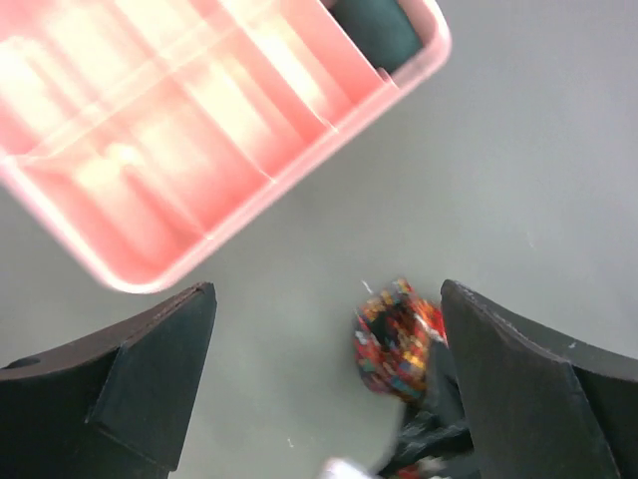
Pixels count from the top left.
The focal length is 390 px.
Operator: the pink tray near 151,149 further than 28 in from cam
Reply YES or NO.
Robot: NO
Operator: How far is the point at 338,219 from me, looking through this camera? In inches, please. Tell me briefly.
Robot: About 14.3 in from the camera.
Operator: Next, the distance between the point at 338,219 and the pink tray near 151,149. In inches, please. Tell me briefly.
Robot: They're about 6.8 in apart.
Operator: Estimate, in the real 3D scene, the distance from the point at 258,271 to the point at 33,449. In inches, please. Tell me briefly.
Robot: Close to 11.3 in.
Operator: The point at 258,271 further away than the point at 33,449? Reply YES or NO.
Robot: YES
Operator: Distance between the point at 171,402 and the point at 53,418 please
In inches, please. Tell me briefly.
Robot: roughly 1.9 in
